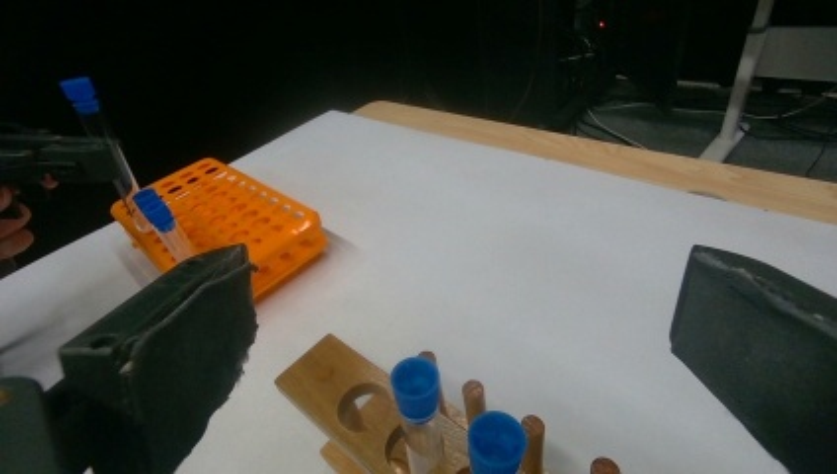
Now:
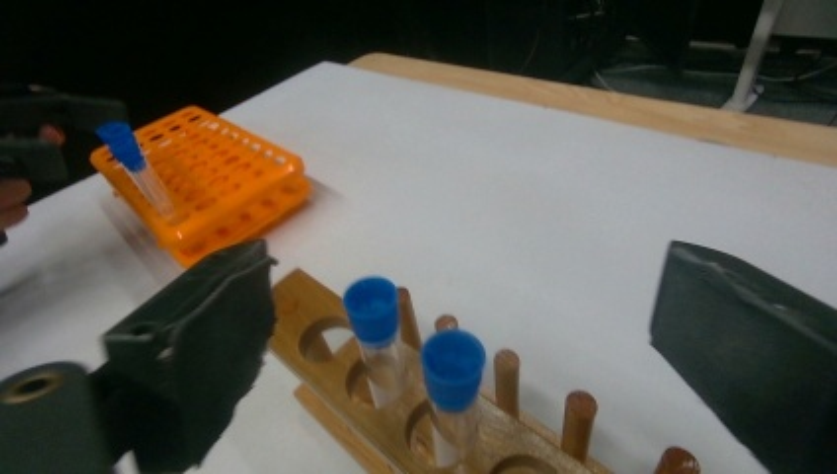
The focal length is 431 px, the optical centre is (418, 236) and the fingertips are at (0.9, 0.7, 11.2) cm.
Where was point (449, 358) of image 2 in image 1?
[493, 440]
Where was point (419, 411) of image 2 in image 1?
out of view
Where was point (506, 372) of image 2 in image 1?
[534, 439]
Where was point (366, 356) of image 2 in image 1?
[406, 426]
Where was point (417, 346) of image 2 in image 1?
[448, 415]
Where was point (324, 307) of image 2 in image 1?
[358, 373]
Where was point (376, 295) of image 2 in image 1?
[419, 375]
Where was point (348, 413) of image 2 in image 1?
out of view
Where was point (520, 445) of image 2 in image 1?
out of view
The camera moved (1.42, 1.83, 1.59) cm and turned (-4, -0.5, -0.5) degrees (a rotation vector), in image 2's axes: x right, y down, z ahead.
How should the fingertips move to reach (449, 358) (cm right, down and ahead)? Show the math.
Match in image 1: (493, 440)
Lens distortion: small
Corrected for the turn = (493, 440) rotated by (4, 0.5, 0.5) degrees = (493, 405)
Shift in y = 405 - 358 = 47 px
Pixels from centre = 405 - 236 = 169 px
Depth = (focal length · move down - pixels from centre · move ahead) / shift = (431 · 1.83 - 169 · 1.59) / 47 = (788.73 - 268.71) / 47 = 520.02 / 47 = 11.1 cm
Right of the camera = (x - centre x) · depth / focal length = (449 - 418) · 11.1 / 431 = 0.8 cm
Down from the camera = (y - centre y) · depth / focal length = (358 - 236) · 11.1 / 431 = 3.1 cm
Offset = (right, down, depth) - fingertips = (0.8, 3.1, 11.1) - (0.9, 0.7, 11.2) = (-0.1, 2.4, -0.1) cm
Is that point where the fingertips would close? no
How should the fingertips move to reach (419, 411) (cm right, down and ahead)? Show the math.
Match in image 1: out of view, so can't triangulate
Estimated depth ≈ 14.3 cm
Right of the camera = (x - centre x) · depth / focal length = (419 - 418) · 14.3 / 431 = 0.0 cm
Down from the camera = (y - centre y) · depth / focal length = (411 - 236) · 14.3 / 431 = 5.8 cm
Offset = (right, down, depth) - fingertips = (0.0, 5.8, 14.3) - (0.9, 0.7, 11.2) = (-0.9, 5.1, 3.1) cm
Is that point where the fingertips would close? no
